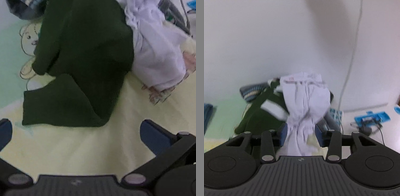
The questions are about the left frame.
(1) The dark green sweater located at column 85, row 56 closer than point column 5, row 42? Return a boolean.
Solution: True
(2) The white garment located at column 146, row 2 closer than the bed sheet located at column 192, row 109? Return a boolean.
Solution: False
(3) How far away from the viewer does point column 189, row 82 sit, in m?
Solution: 0.305 m
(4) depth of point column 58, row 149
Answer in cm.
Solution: 27.8 cm
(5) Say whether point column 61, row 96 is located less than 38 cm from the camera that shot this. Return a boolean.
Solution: True
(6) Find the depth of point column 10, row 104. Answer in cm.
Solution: 33.2 cm
